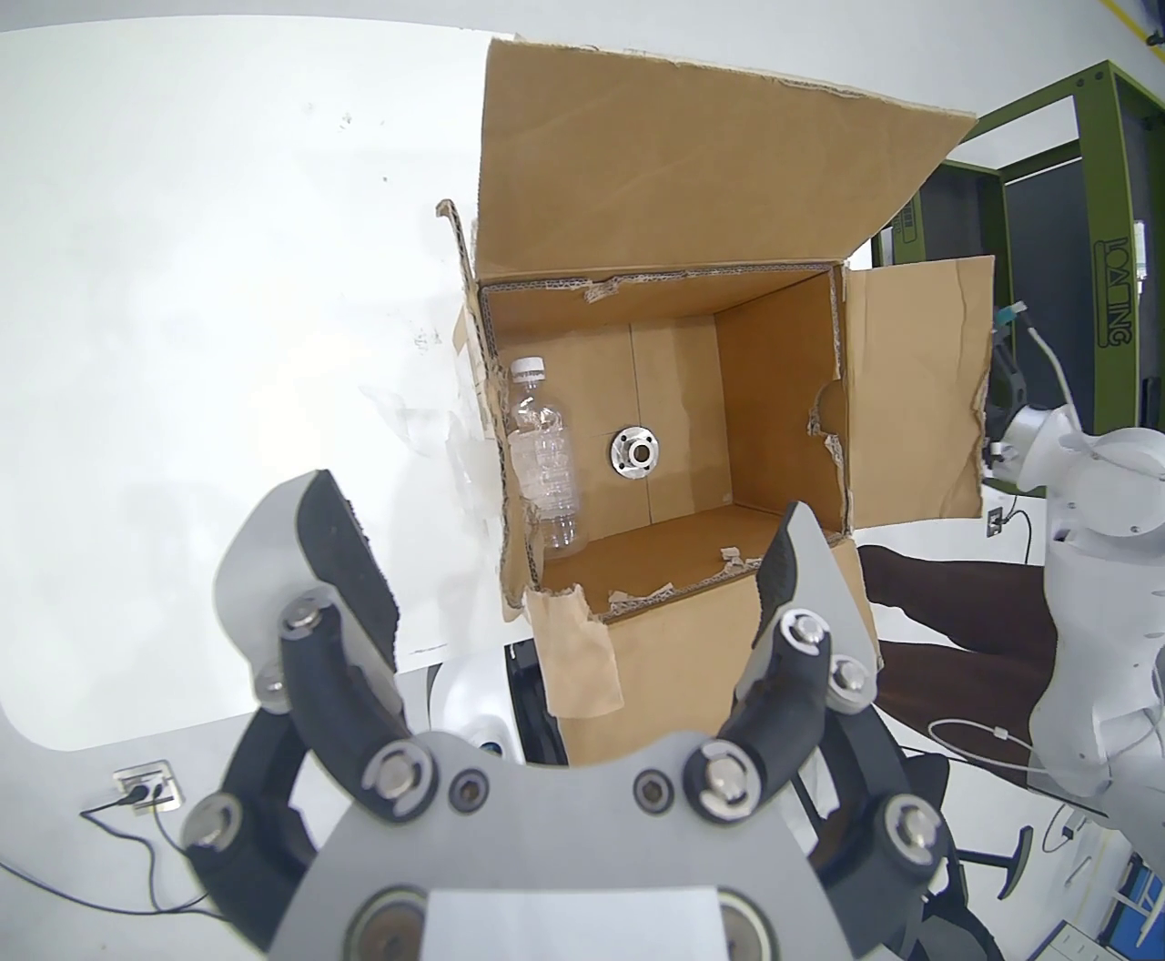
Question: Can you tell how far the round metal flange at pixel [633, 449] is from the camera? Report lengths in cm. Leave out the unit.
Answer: 46.6

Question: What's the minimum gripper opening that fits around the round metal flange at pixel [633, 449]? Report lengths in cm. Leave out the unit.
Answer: 5.4

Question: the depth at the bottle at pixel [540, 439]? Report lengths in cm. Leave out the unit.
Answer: 39.7

